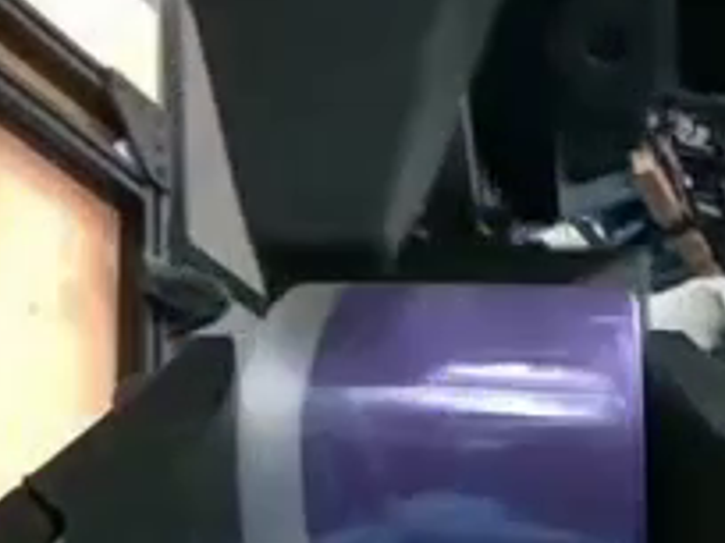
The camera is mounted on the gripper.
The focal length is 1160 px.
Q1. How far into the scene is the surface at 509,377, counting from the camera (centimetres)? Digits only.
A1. 9.8

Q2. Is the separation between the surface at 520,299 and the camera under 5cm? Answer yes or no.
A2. No.

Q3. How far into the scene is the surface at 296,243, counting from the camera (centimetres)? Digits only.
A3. 10.0

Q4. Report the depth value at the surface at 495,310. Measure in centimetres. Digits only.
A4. 10.4

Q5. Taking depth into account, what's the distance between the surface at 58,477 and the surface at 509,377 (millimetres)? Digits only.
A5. 40

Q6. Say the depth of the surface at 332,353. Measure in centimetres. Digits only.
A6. 10.2

